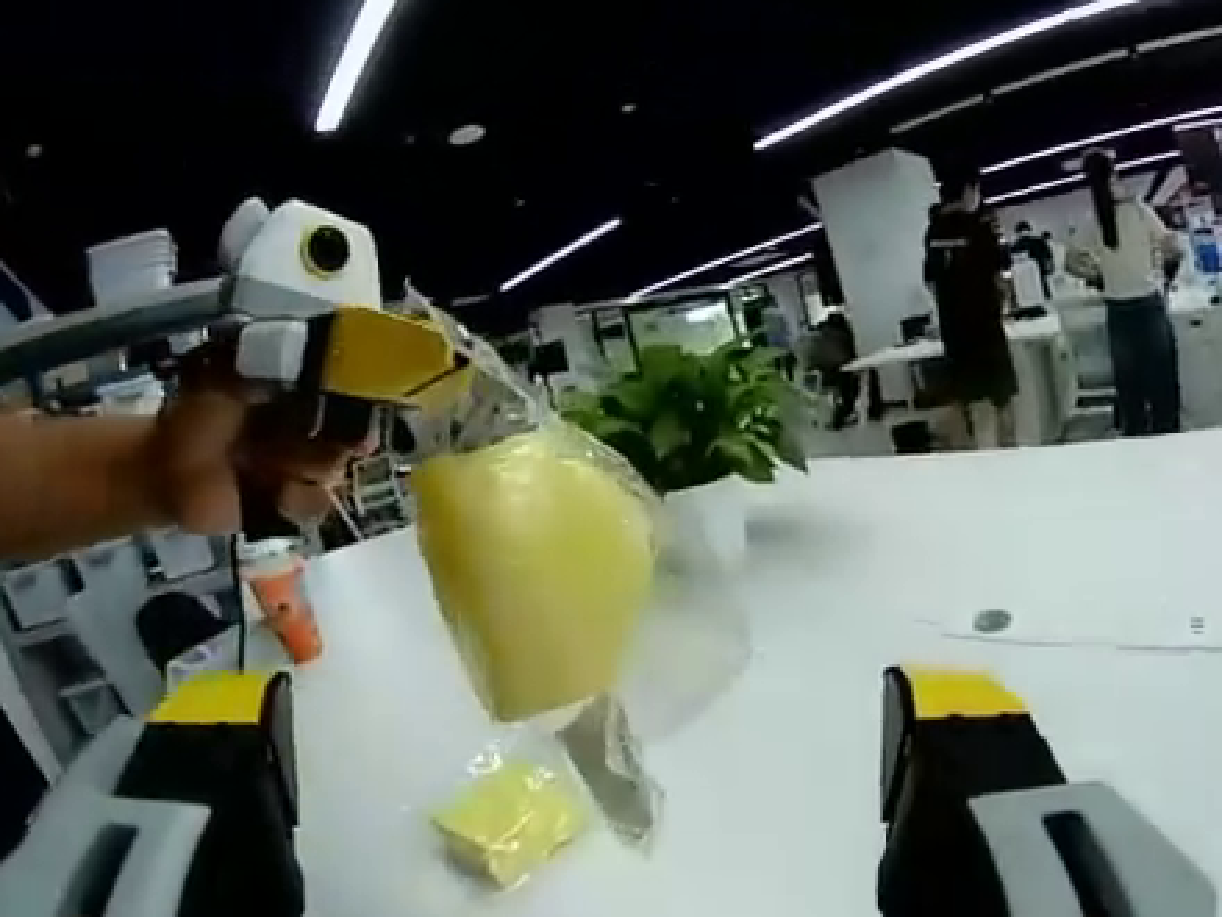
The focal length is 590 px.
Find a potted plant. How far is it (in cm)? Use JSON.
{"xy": [704, 423], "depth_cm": 76.1}
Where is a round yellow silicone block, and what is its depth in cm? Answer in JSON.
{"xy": [537, 543], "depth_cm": 12.3}
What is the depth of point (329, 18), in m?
1.862
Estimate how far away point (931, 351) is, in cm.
284.8
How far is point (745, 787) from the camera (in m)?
0.352
